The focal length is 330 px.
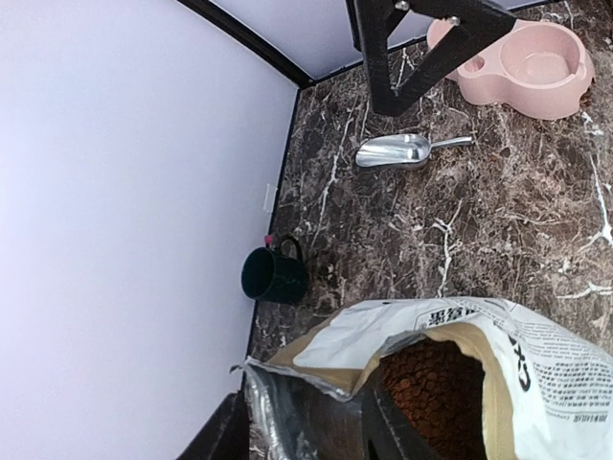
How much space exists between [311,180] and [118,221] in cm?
37.2

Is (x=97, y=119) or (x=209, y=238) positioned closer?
(x=97, y=119)

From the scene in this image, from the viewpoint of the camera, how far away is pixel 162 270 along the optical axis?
0.547m

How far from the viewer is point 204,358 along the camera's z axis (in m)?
0.586

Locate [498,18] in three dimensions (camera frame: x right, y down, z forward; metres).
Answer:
(0.074, -0.079, 0.089)

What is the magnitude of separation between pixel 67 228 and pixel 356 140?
52.8 cm

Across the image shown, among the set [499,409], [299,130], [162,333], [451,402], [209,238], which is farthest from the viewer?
[299,130]

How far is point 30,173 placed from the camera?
0.389 metres

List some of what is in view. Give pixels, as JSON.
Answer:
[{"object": "tan-and-white paper bag", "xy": [536, 364]}]

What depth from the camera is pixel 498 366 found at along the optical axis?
0.106 m

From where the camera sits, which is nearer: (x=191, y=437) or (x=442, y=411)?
(x=442, y=411)

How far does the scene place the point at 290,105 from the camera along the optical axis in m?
0.806

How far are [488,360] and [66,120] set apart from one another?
0.609 metres

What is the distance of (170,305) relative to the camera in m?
0.552

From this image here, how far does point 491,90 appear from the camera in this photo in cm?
39.5

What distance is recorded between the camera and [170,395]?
20.66 inches

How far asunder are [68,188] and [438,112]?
61.2 centimetres

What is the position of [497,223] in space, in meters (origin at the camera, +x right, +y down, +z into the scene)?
(0.256, -0.010, 0.371)
